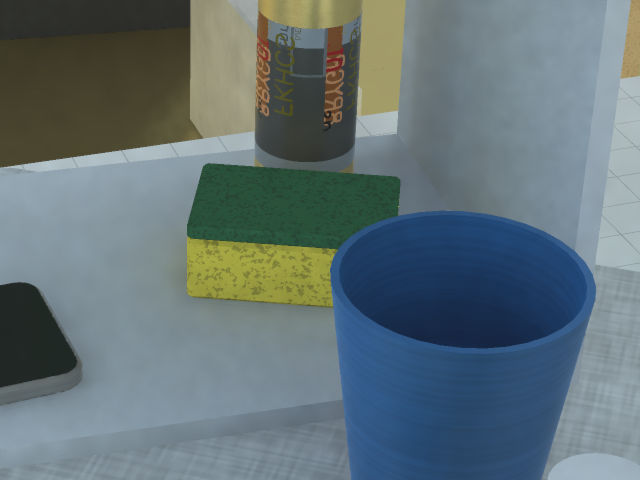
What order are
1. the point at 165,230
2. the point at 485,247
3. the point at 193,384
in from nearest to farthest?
the point at 485,247
the point at 193,384
the point at 165,230

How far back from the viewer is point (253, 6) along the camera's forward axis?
2.239m

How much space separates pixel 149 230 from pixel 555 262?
237 mm

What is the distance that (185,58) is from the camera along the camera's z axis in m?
2.673

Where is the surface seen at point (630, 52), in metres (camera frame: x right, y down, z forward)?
(0.386, -0.233, 2.297)

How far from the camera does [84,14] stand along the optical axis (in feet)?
8.882

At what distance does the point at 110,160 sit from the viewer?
89.0cm

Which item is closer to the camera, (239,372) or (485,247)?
(485,247)

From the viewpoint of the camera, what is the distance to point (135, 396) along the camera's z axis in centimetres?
71.1

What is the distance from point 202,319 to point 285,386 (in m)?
0.057

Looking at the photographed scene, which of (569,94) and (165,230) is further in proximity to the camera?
(165,230)

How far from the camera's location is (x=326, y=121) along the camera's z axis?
82.0 cm

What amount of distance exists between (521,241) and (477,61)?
15.8cm

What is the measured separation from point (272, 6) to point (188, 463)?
0.702 ft

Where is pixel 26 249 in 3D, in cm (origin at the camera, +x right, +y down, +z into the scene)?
(-12.7, 0.4, 79.9)

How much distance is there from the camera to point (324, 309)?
76.8 cm

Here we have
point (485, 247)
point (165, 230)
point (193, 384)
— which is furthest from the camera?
point (165, 230)

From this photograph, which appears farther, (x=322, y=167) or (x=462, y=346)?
(x=322, y=167)

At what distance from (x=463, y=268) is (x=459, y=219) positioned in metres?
0.019

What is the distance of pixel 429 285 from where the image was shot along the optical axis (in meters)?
0.662

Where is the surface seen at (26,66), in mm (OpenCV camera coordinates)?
(-418, -247, 2631)

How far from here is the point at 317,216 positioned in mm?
763

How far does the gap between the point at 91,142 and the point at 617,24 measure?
183.0cm
